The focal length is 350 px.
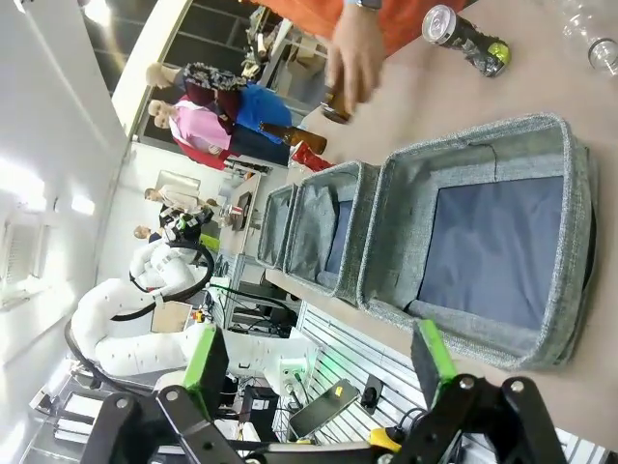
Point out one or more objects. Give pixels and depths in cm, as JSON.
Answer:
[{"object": "black can", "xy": [468, 40], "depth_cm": 35.5}, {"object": "Can basket", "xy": [395, 237], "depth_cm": 49.8}]

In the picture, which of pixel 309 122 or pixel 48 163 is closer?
pixel 309 122

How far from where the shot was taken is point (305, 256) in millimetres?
807

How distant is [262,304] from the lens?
2.61 meters

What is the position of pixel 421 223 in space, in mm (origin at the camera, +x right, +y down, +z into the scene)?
(161, -22, 486)

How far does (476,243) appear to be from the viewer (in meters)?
0.39

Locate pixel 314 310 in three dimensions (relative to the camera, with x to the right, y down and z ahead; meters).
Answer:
(0.015, 0.233, 1.124)

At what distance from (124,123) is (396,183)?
556.7cm

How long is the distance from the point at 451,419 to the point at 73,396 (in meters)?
4.87

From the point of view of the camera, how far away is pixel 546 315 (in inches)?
8.42

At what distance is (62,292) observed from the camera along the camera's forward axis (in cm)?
354.1

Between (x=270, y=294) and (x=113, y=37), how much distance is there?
16.078ft

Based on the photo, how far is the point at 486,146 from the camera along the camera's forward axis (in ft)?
1.18

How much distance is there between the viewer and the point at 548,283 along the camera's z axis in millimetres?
287

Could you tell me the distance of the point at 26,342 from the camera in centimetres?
252.1

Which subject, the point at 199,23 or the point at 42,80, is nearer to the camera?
the point at 42,80

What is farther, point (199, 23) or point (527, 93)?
point (199, 23)

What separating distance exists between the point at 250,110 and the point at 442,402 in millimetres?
2462
